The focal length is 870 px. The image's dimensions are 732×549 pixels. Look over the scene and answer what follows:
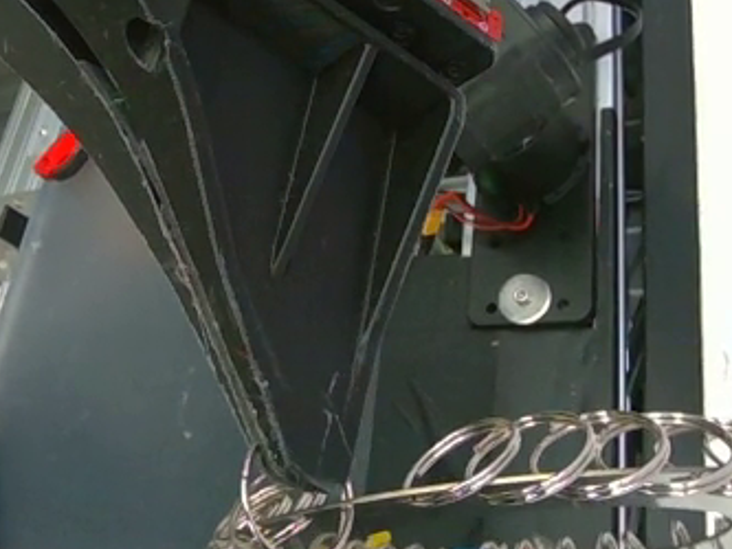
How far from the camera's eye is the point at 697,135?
476mm

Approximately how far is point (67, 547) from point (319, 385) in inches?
18.33

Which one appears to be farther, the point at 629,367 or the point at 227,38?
the point at 629,367

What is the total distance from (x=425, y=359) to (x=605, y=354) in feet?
0.31

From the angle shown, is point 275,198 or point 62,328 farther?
point 62,328

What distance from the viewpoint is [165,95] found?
5.29 inches

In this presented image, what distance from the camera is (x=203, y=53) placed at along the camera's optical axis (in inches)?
5.57

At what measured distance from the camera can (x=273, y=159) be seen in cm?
14.8

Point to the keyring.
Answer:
(616, 457)

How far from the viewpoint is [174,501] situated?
52.3 cm

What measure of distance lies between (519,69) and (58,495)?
39.9cm

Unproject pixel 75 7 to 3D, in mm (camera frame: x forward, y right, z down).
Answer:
(135, -48, -44)

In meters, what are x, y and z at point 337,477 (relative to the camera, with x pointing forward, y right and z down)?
(0.144, -0.005, 0.033)

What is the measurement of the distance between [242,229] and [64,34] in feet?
0.15

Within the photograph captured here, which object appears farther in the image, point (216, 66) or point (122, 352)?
point (122, 352)

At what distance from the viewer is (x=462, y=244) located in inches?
20.03

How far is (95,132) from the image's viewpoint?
146mm

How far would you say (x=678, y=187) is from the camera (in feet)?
1.54
